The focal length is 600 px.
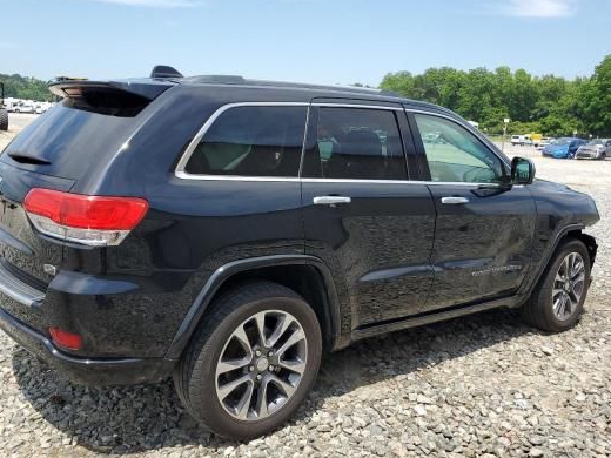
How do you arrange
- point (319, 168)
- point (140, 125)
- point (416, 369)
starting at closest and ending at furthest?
point (140, 125) < point (319, 168) < point (416, 369)

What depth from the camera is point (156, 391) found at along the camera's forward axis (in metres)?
3.67

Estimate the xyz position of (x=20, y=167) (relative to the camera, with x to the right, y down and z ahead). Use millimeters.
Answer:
(-1507, -326, 3145)

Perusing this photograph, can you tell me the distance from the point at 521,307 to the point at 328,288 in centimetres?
236

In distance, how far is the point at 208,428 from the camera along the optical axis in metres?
3.07

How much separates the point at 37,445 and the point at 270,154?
195 centimetres

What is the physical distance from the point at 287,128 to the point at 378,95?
0.89m

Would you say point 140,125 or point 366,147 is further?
point 366,147

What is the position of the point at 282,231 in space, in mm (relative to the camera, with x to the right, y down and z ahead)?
(-119, 15, 3110)

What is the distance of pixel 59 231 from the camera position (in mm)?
2696

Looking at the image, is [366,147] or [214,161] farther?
[366,147]

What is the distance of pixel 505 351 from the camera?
4596 millimetres

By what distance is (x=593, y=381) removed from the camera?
4.15m

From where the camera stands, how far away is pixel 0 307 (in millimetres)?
3141

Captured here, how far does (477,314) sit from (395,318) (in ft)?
6.02

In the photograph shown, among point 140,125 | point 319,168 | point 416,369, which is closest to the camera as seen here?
point 140,125

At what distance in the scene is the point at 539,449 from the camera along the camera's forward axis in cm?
328

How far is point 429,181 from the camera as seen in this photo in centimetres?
394

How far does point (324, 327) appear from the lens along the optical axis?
138 inches

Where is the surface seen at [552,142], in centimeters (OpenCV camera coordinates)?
(1854, -647, 4532)

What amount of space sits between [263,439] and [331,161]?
1595 millimetres

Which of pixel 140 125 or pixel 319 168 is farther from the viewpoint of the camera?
pixel 319 168

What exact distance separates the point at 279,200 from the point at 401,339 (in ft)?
6.77
